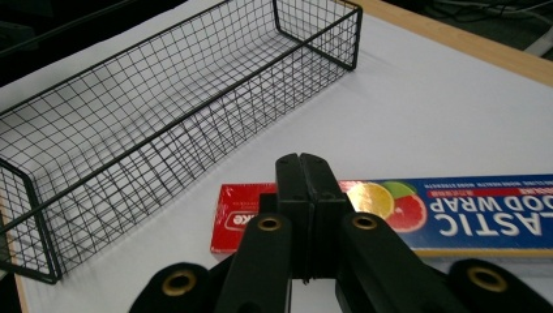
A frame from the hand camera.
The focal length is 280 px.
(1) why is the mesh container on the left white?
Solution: it's actually black, not white
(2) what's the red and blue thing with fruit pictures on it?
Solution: it's a box of plastic food wrap.
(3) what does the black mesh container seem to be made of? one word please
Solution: metal
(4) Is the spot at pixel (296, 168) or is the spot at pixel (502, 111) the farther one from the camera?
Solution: the spot at pixel (502, 111)
